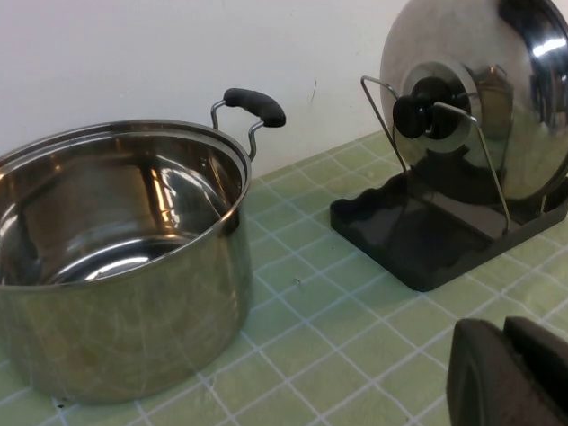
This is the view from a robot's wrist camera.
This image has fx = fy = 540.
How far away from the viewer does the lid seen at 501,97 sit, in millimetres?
447 mm or so.

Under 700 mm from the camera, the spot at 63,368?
Yes

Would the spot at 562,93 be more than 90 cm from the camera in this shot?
No

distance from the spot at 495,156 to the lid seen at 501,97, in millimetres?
I'd say 55 mm.

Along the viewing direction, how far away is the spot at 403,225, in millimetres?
Its depth is about 591 mm.

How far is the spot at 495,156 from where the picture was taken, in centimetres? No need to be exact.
Around 48 cm.

